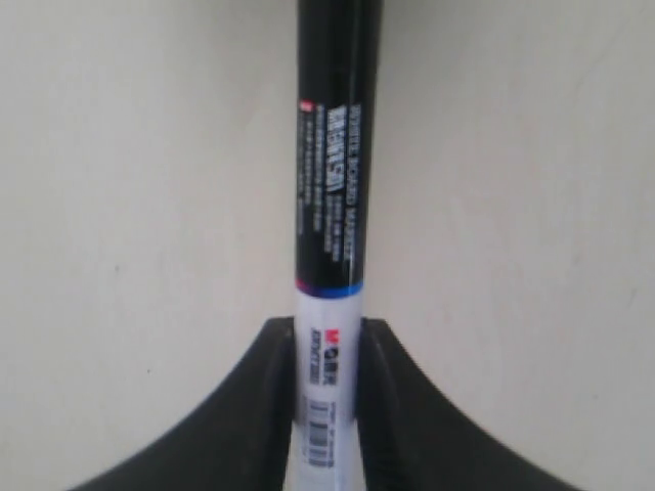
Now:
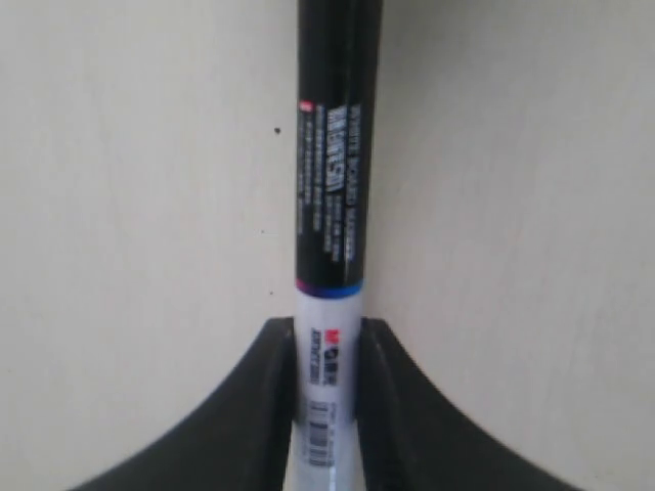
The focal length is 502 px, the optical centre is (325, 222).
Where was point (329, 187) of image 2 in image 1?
moved
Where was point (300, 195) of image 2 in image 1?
moved
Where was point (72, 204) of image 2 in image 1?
out of view
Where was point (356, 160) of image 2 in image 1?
moved
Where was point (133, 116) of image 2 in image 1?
out of view
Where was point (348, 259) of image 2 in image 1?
moved
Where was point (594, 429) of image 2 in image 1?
out of view
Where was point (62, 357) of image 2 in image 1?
out of view
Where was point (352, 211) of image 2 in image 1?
moved
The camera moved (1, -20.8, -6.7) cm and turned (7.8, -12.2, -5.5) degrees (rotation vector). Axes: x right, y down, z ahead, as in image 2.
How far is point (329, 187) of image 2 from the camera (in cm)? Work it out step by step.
Match in image 1: it moved, so can't triangulate
Estimated depth ≈ 8.5 cm
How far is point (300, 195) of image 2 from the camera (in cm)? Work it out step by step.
Match in image 1: it moved, so can't triangulate
Estimated depth ≈ 8.9 cm
